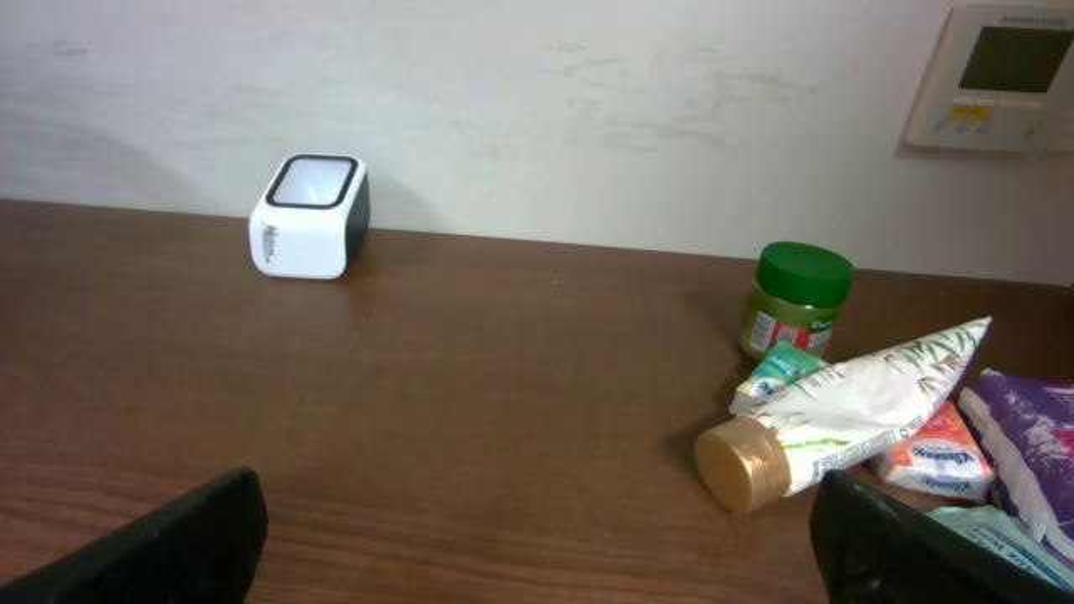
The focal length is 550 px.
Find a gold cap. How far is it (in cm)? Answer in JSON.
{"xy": [744, 468], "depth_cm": 28.4}
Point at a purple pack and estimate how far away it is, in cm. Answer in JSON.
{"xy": [1016, 408], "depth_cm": 32.1}
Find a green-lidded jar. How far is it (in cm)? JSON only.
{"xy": [802, 277], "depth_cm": 39.3}
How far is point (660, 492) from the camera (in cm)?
31.7
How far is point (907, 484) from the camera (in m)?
0.32
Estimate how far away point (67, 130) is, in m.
0.61
